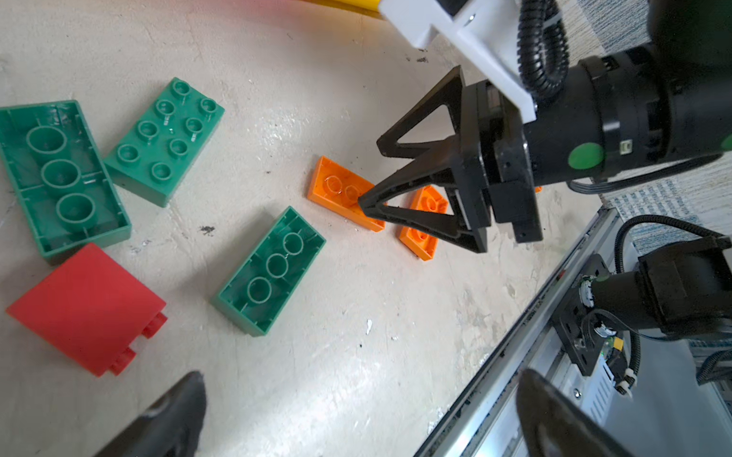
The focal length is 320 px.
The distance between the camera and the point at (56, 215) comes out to 136mm.
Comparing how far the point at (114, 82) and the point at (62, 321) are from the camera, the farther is the point at (114, 82).
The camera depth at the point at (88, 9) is 178mm.
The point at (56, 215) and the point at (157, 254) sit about 45mm from each other.
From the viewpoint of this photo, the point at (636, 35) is 540mm away.
